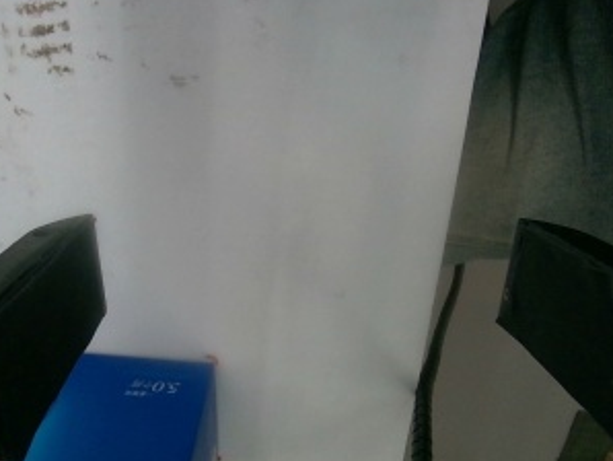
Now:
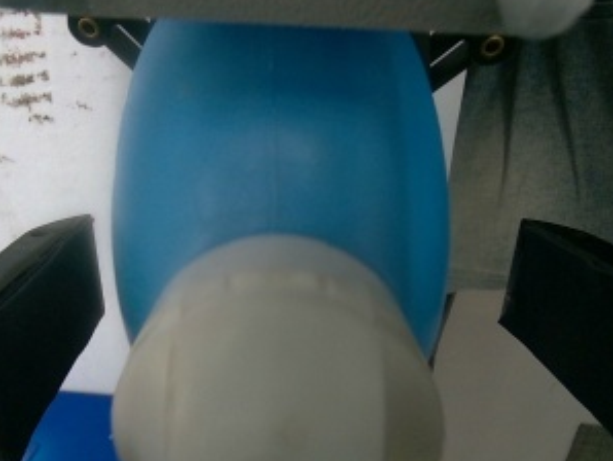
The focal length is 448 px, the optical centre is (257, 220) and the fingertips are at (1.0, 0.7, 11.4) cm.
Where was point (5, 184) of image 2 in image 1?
[22, 138]
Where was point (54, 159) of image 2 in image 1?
[73, 112]
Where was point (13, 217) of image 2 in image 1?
[30, 172]
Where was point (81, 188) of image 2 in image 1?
[99, 142]
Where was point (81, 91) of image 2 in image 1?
[101, 42]
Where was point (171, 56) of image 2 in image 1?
out of view
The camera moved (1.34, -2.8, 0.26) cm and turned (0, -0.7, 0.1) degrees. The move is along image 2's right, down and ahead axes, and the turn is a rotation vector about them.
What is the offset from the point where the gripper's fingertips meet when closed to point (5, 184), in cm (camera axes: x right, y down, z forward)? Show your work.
Match in image 1: (22, 138)
Lens distortion: small
Without the rotation = (22, 138) rotated by (0, 0.7, -0.1) degrees = (29, 139)
Disparity in y = 139 - 184 = -45 px
Pixels from centre = 139 - 220 = -81 px
Depth = (focal length × move down - pixels from centre × move ahead) / disparity = (448 × (-2.8) - (-81) × 0.26) / (-45) = (-1254.4 - (-21.06)) / (-45) = -1233.34 / (-45) = 27.4 cm
Right of the camera = (x - centre x) × depth / focal length = (5 - 257) × 27.4 / 448 = -15.4 cm
Down from the camera = (y - centre y) × depth / focal length = (184 - 220) × 27.4 / 448 = -2.2 cm
Offset = (right, down, depth) - fingertips = (-15.4, -2.2, 27.4) - (1.0, 0.7, 11.4) = (-16.4, -2.9, 16.0) cm
Between the fingers? no
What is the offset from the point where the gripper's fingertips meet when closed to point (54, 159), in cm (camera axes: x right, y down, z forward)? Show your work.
Match in image 1: (73, 112)
Lens distortion: small
Without the rotation = (73, 112) rotated by (0, 0.7, -0.1) degrees = (79, 113)
Disparity in y = 113 - 159 = -46 px
Pixels from centre = 113 - 220 = -107 px
Depth = (focal length × move down - pixels from centre × move ahead) / disparity = (448 × (-2.8) - (-107) × 0.26) / (-46) = (-1254.4 - (-27.82)) / (-46) = -1226.58 / (-46) = 26.7 cm
Right of the camera = (x - centre x) × depth / focal length = (54 - 257) × 26.7 / 448 = -12.1 cm
Down from the camera = (y - centre y) × depth / focal length = (159 - 220) × 26.7 / 448 = -3.6 cm
Offset = (right, down, depth) - fingertips = (-12.1, -3.6, 26.7) - (1.0, 0.7, 11.4) = (-13.1, -4.3, 15.3) cm
Between the fingers? no
